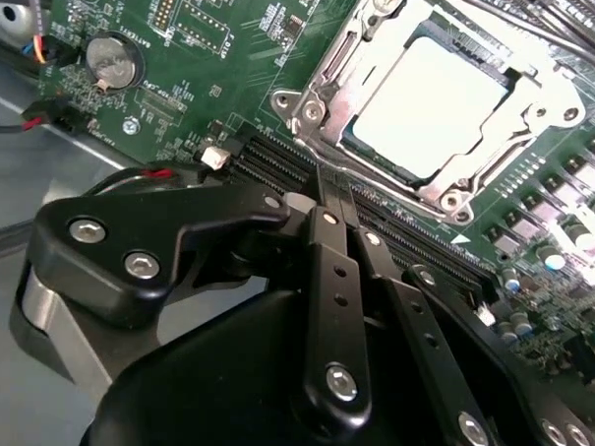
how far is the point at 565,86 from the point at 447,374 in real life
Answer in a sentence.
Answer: A string stretched from the point at 447,374 to the point at 565,86 would measure 120 mm.
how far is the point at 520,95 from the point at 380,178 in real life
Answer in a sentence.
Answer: A string stretched from the point at 380,178 to the point at 520,95 would measure 59 mm.
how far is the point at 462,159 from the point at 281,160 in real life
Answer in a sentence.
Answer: A string stretched from the point at 281,160 to the point at 462,159 would measure 74 mm.
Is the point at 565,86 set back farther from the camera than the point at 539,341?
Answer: No.
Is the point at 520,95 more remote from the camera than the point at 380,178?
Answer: No.
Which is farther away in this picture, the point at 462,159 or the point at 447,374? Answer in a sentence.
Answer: As for the point at 462,159 and the point at 447,374, the farther away is the point at 462,159.
